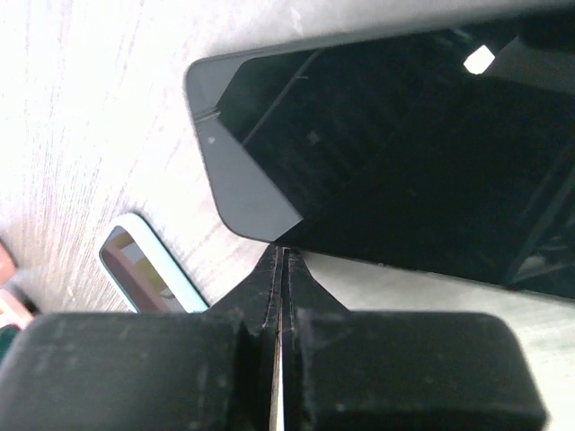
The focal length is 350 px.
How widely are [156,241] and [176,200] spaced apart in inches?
1.56

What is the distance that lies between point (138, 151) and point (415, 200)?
5.73 inches

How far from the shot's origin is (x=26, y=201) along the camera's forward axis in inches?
13.08

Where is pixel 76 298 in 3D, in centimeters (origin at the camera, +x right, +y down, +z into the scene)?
(-23.1, 9.1, 37.9)

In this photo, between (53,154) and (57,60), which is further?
(53,154)

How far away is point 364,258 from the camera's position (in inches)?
4.76

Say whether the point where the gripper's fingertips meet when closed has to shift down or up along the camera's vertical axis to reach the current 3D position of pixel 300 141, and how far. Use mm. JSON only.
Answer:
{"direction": "up", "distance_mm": 42}

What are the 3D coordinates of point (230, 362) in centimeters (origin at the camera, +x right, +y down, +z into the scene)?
(-0.6, 1.5, 3.6)

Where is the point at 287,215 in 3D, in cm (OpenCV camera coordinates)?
(-0.1, 0.0, 13.1)

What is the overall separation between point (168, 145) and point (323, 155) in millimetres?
90

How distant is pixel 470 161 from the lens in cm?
8.8

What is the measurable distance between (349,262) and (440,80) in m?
0.073

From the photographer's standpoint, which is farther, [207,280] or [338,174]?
[207,280]

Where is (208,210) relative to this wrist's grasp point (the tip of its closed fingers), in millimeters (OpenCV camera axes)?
(-36, -20, 22)

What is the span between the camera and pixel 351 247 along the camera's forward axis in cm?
12.1

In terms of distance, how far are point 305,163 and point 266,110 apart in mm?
21

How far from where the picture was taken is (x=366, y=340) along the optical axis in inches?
1.29

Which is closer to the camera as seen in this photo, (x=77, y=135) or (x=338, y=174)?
(x=338, y=174)

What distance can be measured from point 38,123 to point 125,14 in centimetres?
14.3

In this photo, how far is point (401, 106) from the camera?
91mm

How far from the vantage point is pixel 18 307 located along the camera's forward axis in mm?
529

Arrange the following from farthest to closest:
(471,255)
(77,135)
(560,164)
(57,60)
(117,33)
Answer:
(77,135), (57,60), (117,33), (471,255), (560,164)

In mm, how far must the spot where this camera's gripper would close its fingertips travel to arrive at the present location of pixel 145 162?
93

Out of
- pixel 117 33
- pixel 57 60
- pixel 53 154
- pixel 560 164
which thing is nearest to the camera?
pixel 560 164

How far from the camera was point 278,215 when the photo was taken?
134 millimetres

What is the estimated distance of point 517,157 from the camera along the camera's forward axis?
82 mm

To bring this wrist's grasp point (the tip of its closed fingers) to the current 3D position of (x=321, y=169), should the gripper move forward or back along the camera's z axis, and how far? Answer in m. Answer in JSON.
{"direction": "back", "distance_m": 0.036}
